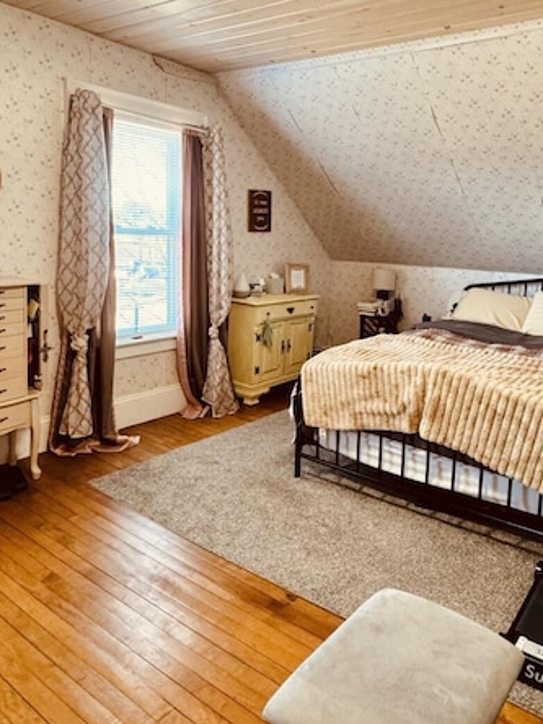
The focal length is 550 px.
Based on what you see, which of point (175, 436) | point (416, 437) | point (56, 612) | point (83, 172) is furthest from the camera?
point (175, 436)

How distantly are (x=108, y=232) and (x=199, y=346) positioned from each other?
116 centimetres

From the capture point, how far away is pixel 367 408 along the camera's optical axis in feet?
9.35

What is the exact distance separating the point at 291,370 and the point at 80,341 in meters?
1.89

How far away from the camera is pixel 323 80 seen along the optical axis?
3.54 m

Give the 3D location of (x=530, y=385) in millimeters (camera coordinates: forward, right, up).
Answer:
(2537, 1253, -103)

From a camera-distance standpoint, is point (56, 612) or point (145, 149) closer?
point (56, 612)

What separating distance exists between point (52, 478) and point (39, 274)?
1212 mm

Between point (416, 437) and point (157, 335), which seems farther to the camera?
point (157, 335)

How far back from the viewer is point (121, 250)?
12.9ft

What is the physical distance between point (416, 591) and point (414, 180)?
2865 mm

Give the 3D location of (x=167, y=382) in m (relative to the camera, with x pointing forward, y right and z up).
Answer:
(4.40, -0.77, -0.12)

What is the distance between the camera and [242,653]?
6.82 ft

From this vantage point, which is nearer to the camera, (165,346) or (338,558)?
(338,558)

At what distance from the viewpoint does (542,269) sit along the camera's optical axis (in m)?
4.11

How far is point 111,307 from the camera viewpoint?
147 inches

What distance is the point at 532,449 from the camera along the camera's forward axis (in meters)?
2.30

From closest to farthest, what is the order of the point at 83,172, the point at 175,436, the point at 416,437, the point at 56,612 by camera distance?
the point at 56,612, the point at 416,437, the point at 83,172, the point at 175,436

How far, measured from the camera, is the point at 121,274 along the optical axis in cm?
397

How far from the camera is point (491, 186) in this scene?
3.63 m

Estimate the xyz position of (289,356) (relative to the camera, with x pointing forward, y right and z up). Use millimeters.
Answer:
(4852, 188, 83)

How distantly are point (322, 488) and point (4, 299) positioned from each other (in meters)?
1.97

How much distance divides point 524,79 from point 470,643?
2.86 meters
